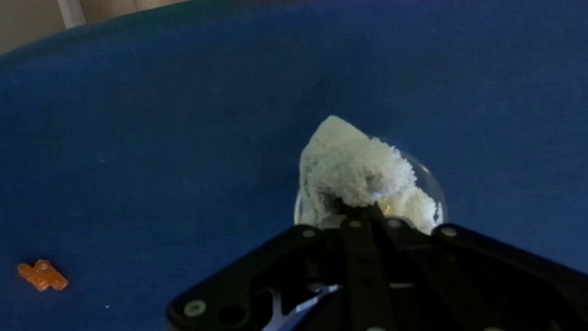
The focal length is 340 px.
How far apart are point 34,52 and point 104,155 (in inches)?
3.80

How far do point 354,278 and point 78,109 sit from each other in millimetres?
273

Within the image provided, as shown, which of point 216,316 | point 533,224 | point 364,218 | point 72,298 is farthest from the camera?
point 72,298

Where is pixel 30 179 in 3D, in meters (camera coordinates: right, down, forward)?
(-0.221, 0.010, 0.280)

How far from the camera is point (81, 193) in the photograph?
0.919 feet

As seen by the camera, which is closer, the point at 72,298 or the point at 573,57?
the point at 573,57

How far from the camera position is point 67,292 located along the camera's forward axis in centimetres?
29.2

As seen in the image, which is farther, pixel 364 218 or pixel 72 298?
pixel 72 298

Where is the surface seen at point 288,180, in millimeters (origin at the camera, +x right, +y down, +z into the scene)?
(-6, 11, 272)

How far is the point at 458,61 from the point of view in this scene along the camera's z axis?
25.2 cm

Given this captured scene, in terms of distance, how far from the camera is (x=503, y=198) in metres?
0.267

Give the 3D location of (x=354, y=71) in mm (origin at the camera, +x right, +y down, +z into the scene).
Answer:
(45, -73, 257)

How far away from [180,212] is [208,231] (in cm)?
2.8

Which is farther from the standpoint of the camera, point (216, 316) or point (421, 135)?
point (421, 135)

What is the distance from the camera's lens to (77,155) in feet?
0.906

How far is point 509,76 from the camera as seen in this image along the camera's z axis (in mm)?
252

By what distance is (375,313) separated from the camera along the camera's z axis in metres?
0.075

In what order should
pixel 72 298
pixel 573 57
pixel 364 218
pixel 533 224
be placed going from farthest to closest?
pixel 72 298, pixel 533 224, pixel 573 57, pixel 364 218

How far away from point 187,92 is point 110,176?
96 millimetres

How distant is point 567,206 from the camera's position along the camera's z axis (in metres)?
0.265

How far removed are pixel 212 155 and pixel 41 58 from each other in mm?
154

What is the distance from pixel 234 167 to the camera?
27.2 cm

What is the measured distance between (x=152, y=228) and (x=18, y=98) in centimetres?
14.9
